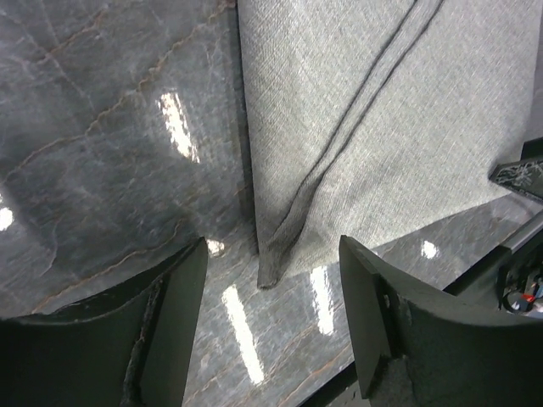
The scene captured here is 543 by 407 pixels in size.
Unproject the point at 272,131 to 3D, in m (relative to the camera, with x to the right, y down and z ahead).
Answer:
(-0.002, -0.033, 0.148)

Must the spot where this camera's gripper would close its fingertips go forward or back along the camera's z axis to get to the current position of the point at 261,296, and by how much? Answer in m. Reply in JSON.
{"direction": "forward", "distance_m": 0.034}

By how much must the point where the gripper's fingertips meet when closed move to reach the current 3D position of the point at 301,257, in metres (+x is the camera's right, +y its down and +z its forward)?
(0.014, 0.008, 0.019)

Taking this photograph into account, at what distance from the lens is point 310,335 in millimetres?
217

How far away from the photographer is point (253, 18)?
130 mm

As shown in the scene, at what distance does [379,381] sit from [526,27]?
0.864 feet

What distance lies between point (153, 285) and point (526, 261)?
1.444ft

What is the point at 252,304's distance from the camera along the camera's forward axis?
18.2 centimetres

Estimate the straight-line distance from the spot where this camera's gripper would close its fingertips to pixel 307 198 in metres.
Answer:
0.034

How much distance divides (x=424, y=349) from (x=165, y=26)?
0.128 m

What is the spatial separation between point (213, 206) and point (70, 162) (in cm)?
5.8

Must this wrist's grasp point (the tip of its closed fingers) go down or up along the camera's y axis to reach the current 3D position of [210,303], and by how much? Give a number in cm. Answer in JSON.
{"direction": "down", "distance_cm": 3.1}

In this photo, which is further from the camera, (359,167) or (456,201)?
(456,201)

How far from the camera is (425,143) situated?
20.2 cm

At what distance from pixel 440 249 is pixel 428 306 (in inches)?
9.18

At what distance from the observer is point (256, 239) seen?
17.0cm

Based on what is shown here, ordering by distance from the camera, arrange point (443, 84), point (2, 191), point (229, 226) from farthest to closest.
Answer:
1. point (443, 84)
2. point (229, 226)
3. point (2, 191)

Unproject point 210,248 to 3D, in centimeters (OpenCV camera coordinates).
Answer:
(-3.1, 2.1, 15.7)

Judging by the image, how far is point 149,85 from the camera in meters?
0.122

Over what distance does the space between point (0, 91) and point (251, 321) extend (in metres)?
0.148

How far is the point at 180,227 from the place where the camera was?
0.145 metres

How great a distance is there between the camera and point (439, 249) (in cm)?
28.0

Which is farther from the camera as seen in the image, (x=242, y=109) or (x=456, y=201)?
(x=456, y=201)

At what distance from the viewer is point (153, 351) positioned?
0.085 metres

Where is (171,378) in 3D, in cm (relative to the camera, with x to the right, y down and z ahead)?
(-3.1, 5.2, 9.9)

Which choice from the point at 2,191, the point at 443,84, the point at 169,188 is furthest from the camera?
the point at 443,84

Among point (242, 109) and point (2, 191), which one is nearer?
point (2, 191)
